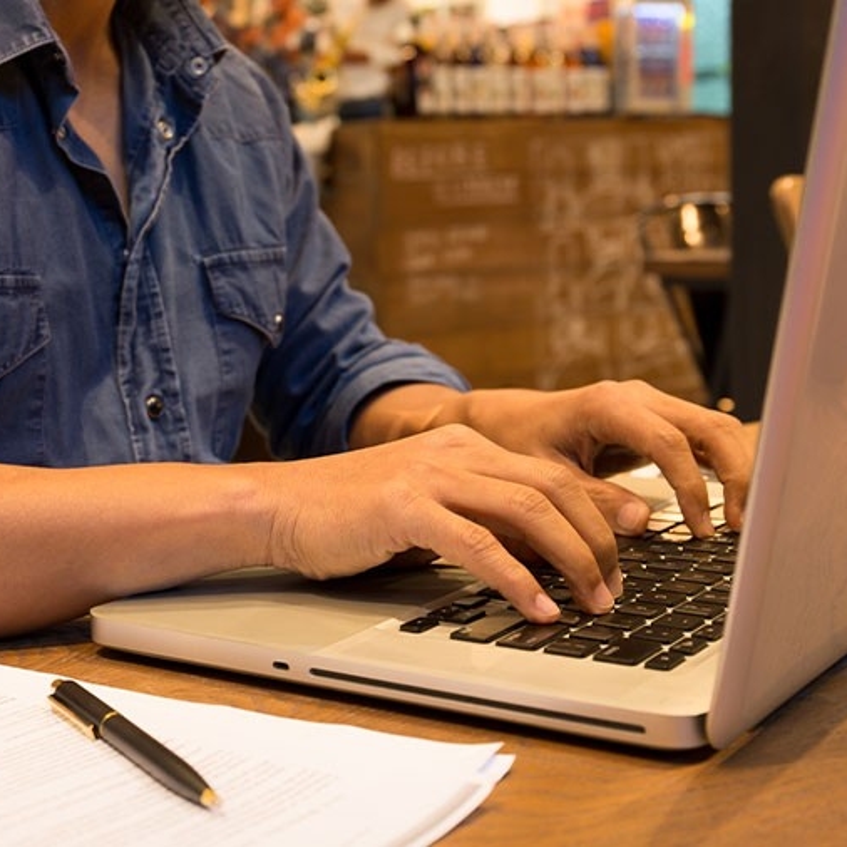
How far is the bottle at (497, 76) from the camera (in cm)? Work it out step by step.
Opposite edges: (498, 28), (500, 114)
Physical size parallel to the image plane ~ 26.8 cm
Size in the image = sqrt((500 - 498)**2 + (114 - 28)**2) = 86 px
Focal length ~ 1540 px
Distance = focal length * physical size / size in the image = 1540 * 26.8 / 86 = 479.9 cm
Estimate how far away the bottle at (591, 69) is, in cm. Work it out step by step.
Opposite edges: (586, 26), (588, 114)
Physical size parallel to the image plane ~ 28.7 cm
Size in the image = sqrt((588 - 586)**2 + (114 - 26)**2) = 88 px
Distance = focal length * physical size / size in the image = 1540 * 28.7 / 88 = 502.2 cm
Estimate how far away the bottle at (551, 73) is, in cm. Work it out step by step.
Opposite edges: (545, 22), (551, 114)
Physical size parallel to the image plane ~ 29.4 cm
Size in the image = sqrt((551 - 545)**2 + (114 - 22)**2) = 92 px
Distance = focal length * physical size / size in the image = 1540 * 29.4 / 92 = 492.1 cm
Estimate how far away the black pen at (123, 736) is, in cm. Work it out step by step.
Opposite edges: (50, 684), (217, 806)
Physical size parallel to the image plane ~ 7.4 cm
Size in the image = sqrt((217 - 50)**2 + (806 - 684)**2) = 207 px
Distance = focal length * physical size / size in the image = 1540 * 7.4 / 207 = 55.1 cm
